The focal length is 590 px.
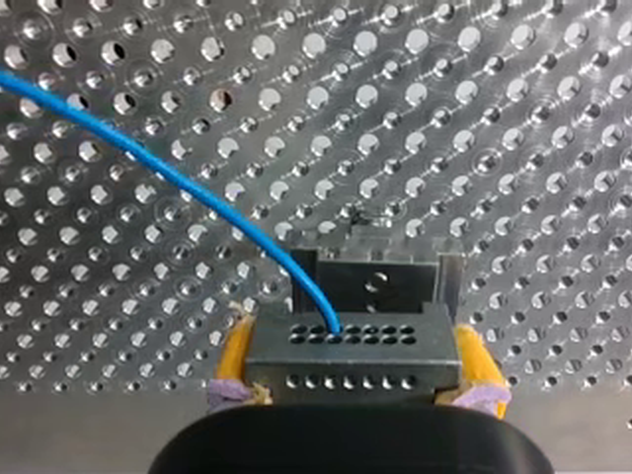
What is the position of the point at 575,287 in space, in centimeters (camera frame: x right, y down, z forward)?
(12.7, 2.5, 28.5)

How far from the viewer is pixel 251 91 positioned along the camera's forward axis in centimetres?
25.0

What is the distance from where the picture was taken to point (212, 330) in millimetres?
303

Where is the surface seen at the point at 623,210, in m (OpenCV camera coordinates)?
(0.140, -0.012, 0.266)

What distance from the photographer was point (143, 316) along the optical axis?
30.0 centimetres

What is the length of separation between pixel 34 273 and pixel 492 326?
22.6 cm

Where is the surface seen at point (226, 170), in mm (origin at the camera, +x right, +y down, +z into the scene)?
(-40, -29, 266)

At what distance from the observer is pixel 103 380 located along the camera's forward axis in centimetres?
31.7

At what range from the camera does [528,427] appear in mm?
323

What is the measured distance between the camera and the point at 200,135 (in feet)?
0.85

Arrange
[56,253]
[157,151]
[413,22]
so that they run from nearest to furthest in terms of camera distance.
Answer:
[413,22] < [157,151] < [56,253]

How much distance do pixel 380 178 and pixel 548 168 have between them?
74mm

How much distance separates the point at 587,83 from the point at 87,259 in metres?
0.24

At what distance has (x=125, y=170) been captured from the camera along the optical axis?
26.8 centimetres

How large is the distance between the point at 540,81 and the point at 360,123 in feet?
0.25

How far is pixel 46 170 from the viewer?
10.55 inches

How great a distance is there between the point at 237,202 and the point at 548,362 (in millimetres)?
180

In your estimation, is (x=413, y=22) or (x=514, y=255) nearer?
(x=413, y=22)

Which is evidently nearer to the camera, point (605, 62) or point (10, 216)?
point (605, 62)

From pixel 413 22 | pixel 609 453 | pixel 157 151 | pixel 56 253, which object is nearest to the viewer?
pixel 413 22

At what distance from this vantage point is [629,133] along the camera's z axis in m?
0.25

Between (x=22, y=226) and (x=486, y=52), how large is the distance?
218mm
